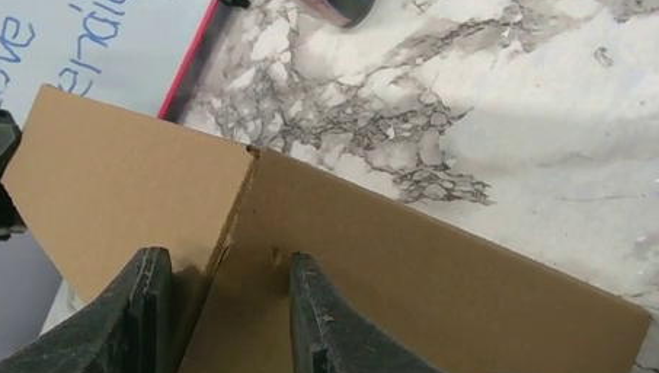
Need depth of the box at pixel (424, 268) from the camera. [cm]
16.9cm
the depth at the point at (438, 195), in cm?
34.6cm
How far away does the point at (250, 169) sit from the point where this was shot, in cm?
13.7cm
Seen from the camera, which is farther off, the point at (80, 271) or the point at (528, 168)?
the point at (528, 168)
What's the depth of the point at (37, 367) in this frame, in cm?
7.6cm
